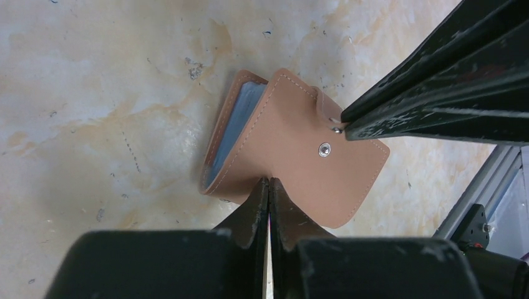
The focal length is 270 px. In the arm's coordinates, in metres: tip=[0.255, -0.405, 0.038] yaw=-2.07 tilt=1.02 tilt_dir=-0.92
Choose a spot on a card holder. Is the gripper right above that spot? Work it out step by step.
Card holder: pixel (276, 140)
Going straight down, the gripper lands at: (246, 180)
Gap right in the image ≈ 0.002 m
Gap up in the image ≈ 0.024 m
Image right, in the arm's axes = (cos(yaw), sin(yaw)) = (cos(-2.07), sin(-2.07)) = (-0.479, -0.878)
Image up, in the arm's axes = (-sin(yaw), cos(yaw)) = (0.878, -0.479)
Move = gap right × image right + gap up × image up = 0.002 × (-0.479, -0.878) + 0.024 × (0.878, -0.479) = (0.020, -0.013) m
New position = tip + move = (0.255, -0.405) + (0.020, -0.013) = (0.275, -0.418) m
Length of the move = √(0.020² + (-0.013)²) = 0.024 m
Lined up (within 0.02 m)? 0.024 ≥ 0.02, so no
